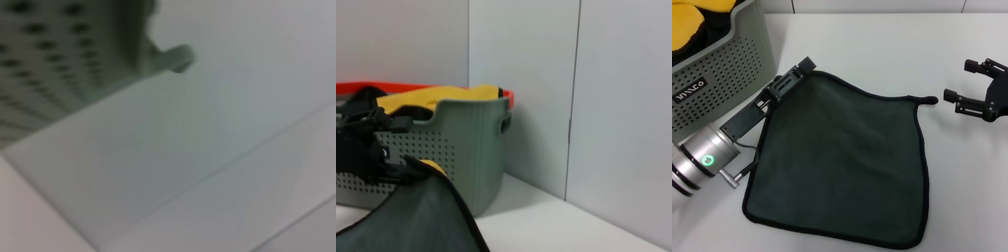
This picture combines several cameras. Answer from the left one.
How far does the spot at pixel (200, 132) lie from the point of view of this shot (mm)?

567 mm

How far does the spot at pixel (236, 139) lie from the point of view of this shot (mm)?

618 mm

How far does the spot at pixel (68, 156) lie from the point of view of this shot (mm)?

473 mm

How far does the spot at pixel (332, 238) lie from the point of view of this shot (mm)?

845 mm

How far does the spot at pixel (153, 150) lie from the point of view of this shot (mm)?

538 mm

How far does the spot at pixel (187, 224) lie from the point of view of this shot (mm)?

683 mm

